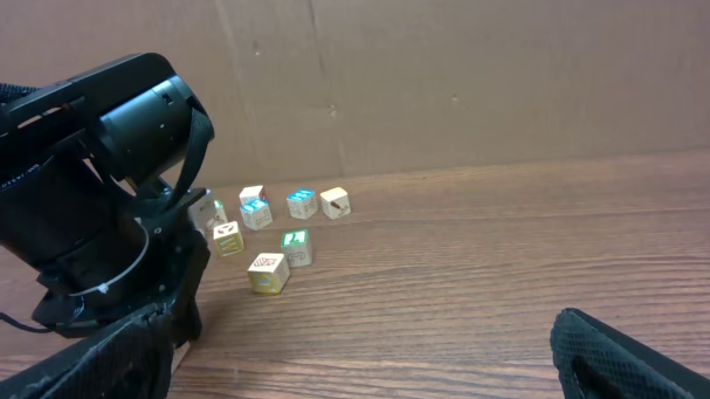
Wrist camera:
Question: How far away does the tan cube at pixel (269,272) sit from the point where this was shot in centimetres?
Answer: 38.9

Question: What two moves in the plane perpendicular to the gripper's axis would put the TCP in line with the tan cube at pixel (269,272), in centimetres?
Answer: 10.6 left, then 17.0 down

